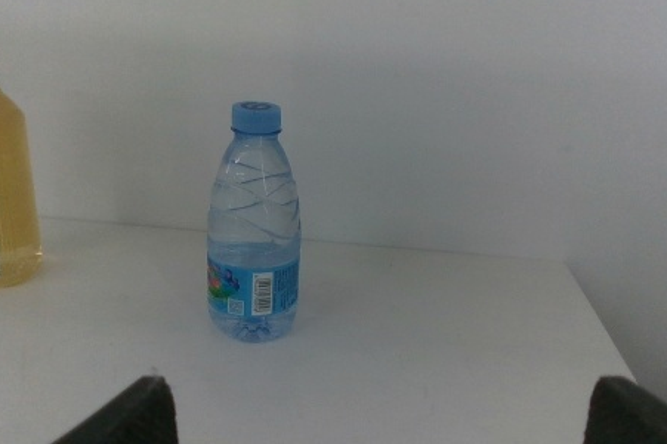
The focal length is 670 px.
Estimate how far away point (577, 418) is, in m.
0.444
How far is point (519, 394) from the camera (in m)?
0.459
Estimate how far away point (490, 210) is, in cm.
64.5
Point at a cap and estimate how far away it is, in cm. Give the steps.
Location: (255, 116)
Opposite edges: (232, 117), (280, 117)
Size in the image = 280 - 232 = 48 px
Physical size ≈ 3.0 cm
Distance = focal length × physical size / size in the image = 670 × 3.0 / 48 = 41.9 cm
